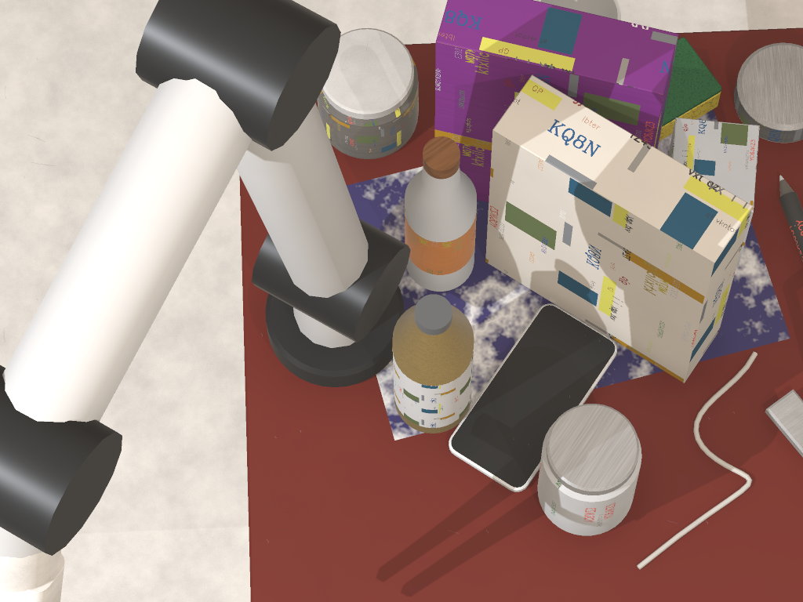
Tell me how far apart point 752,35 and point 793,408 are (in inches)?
14.08

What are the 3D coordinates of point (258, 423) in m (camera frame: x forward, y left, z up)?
(2.545, 0.122, -0.105)

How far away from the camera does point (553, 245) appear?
8.085ft

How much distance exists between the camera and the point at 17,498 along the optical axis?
185.9 centimetres

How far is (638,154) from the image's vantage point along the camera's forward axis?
232.2 cm

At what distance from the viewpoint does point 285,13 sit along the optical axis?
6.131 ft

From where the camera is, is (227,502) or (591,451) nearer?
(591,451)

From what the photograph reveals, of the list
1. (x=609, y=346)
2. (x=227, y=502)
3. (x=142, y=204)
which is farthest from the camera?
(x=227, y=502)

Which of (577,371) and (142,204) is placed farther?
(577,371)

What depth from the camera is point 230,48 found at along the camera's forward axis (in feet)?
6.091

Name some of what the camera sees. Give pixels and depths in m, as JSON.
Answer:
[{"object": "bottle", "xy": [433, 365], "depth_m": 2.396}]

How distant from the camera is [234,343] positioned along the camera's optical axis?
3.369 metres

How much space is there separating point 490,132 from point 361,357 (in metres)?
0.222

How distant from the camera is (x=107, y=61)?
11.465ft

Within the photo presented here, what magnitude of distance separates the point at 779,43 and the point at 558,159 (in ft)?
1.297

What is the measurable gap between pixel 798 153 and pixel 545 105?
37.8 centimetres

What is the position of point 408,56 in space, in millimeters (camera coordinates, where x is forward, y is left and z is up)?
(2560, -6, 211)

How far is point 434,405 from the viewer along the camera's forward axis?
97.28 inches
